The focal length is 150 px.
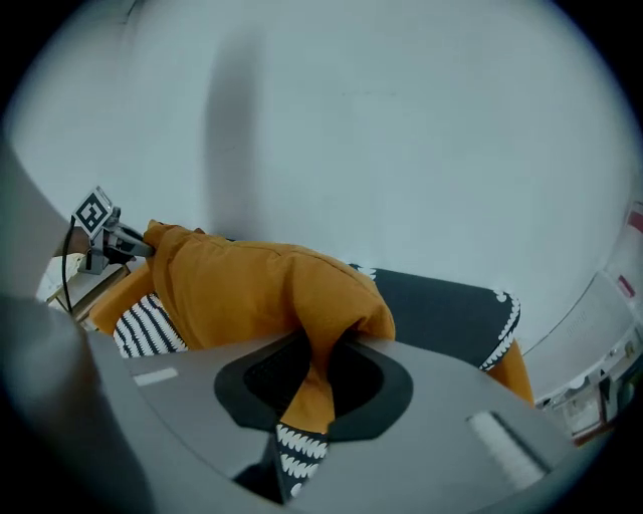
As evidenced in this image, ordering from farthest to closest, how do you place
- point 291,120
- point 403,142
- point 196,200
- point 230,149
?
point 196,200, point 230,149, point 291,120, point 403,142

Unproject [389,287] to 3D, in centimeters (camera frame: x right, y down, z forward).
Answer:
(15.6, 7.8, 32.3)

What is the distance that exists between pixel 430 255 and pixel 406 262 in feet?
0.19

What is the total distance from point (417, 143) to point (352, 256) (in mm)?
275

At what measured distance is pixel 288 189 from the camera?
333mm

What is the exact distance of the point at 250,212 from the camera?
1.328 feet

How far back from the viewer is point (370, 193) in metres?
0.28

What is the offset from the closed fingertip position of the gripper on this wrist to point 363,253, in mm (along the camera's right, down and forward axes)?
(109, -53, 249)

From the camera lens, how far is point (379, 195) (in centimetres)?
27.8

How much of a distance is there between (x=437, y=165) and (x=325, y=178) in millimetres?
218

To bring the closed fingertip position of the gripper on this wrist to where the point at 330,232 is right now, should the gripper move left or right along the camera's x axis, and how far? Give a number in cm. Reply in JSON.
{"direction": "right", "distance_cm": 3.0}

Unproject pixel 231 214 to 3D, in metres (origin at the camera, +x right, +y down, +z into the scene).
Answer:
(-0.280, -0.123, 0.434)

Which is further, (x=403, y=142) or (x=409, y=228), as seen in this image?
(x=409, y=228)

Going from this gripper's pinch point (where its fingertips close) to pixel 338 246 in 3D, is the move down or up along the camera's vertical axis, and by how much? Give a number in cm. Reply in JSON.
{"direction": "up", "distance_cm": 7.0}

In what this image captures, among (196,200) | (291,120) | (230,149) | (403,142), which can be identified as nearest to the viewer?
(403,142)

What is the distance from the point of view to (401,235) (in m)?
0.30

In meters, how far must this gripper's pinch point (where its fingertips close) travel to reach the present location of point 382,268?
0.30

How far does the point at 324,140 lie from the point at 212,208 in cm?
43.3

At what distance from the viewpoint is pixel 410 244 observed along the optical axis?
0.31m

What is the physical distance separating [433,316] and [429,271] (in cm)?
10.9

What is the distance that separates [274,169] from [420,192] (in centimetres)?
31.2

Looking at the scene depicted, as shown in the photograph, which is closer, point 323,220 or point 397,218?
point 397,218

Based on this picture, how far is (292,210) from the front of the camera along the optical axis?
35.9cm

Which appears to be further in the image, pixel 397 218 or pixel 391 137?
pixel 397 218

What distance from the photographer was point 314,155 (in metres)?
0.28

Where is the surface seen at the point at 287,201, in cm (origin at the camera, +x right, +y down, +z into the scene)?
(-7.8, -12.5, 35.1)

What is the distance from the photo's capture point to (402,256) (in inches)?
12.84
